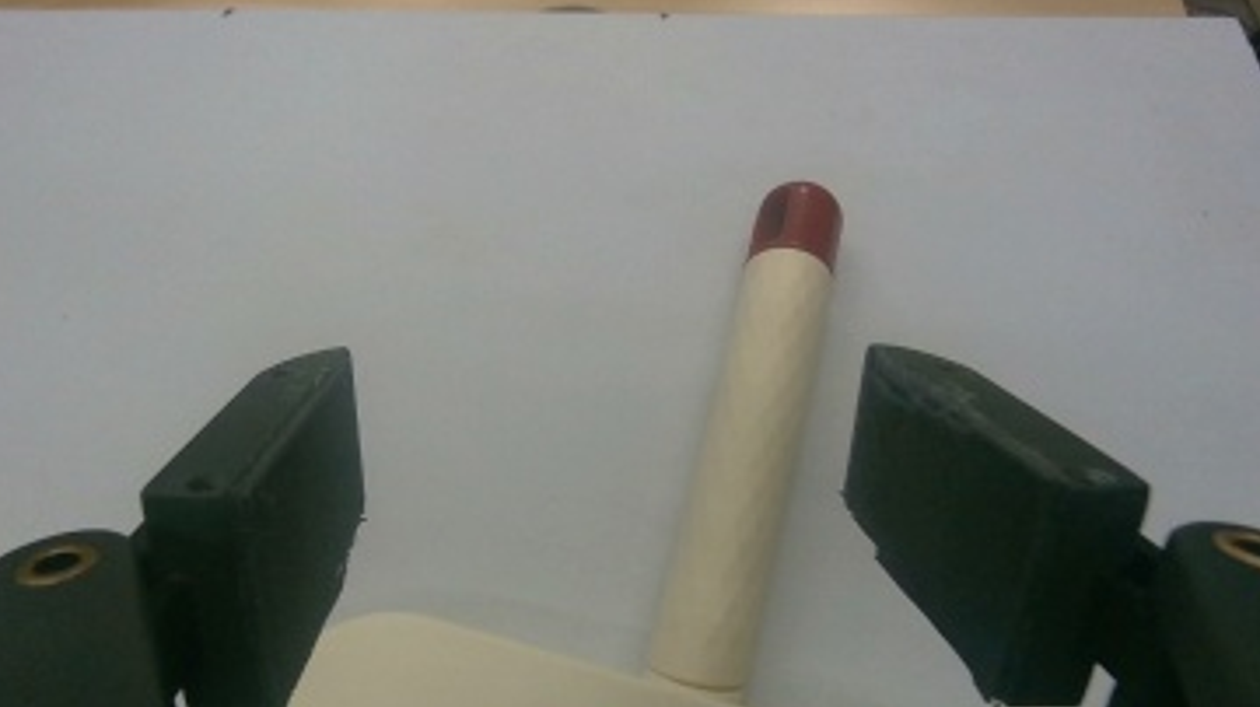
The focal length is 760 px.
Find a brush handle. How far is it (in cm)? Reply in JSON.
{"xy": [705, 638], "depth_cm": 16.3}
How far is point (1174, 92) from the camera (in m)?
0.246
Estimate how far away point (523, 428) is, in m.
0.201
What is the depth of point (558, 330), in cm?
21.9
